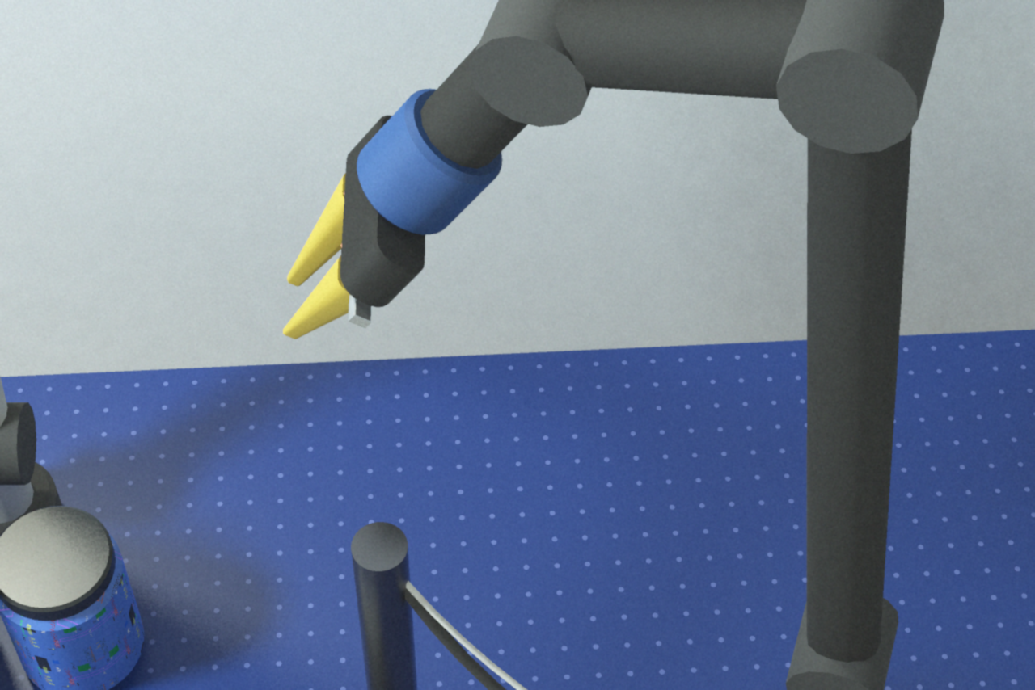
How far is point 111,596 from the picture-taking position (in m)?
1.17

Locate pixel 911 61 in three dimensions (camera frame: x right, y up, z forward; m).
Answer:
(0.142, 0.102, 0.688)

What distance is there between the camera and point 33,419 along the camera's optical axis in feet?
4.09

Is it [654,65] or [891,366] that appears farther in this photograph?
[891,366]

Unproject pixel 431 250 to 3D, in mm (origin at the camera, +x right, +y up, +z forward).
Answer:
(-80, 88, 1785)

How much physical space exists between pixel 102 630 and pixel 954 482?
1.937 ft

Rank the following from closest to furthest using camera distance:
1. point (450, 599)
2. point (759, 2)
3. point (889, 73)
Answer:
point (889, 73)
point (759, 2)
point (450, 599)

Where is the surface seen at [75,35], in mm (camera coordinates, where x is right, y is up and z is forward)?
(-355, 249, 1536)

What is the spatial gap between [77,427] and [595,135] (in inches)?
21.63

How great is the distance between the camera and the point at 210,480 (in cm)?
133.3

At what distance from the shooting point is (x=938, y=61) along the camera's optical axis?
162.5 centimetres

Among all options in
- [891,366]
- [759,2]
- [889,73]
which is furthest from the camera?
[891,366]

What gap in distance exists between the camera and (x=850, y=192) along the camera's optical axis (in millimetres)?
749

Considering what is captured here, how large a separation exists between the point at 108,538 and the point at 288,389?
0.24m

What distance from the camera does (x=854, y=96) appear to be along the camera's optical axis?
2.283 ft

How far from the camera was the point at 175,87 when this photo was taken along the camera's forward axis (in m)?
1.59

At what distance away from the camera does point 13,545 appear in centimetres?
116.6

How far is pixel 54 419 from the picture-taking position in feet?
4.47

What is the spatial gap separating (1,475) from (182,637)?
0.16 meters

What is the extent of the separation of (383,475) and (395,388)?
7.5cm

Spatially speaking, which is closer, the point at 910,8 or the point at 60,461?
the point at 910,8

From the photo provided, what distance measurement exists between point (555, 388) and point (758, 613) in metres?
0.23

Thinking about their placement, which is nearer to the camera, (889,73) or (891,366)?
(889,73)
